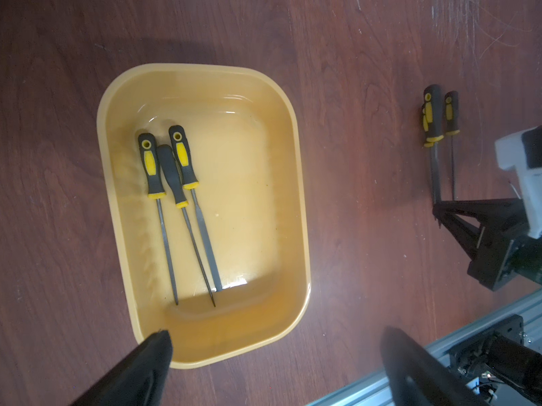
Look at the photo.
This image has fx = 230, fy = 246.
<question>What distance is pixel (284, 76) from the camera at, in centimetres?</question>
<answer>28.6 centimeters</answer>
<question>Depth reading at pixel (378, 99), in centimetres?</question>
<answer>32.7 centimeters</answer>
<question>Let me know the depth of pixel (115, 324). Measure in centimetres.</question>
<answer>25.3 centimeters</answer>
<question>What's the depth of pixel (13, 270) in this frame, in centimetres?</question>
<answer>22.5 centimeters</answer>
